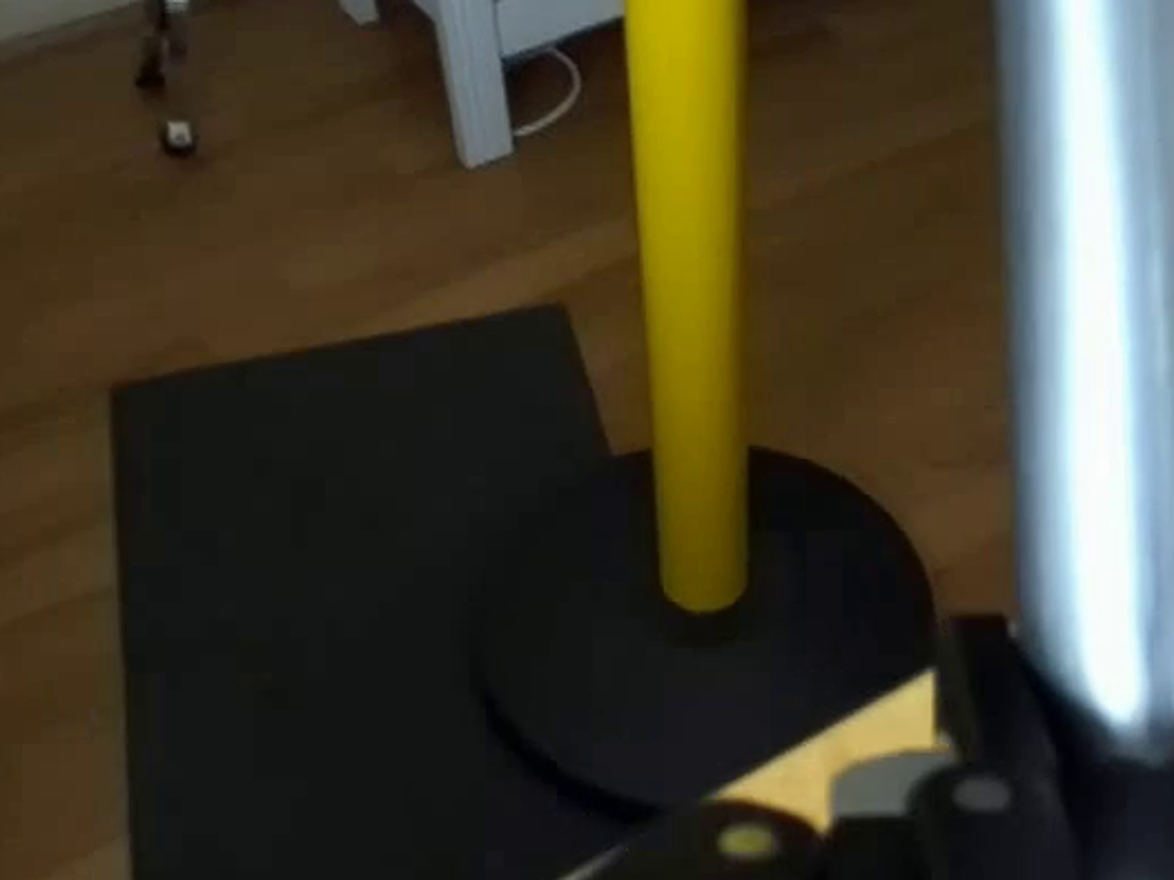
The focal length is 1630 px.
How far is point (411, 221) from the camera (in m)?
1.589
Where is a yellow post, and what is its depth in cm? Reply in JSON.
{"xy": [687, 157], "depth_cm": 88.2}
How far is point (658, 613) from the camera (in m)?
1.219
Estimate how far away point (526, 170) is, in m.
1.641
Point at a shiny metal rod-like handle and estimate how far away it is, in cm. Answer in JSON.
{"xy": [1110, 201], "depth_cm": 13.9}
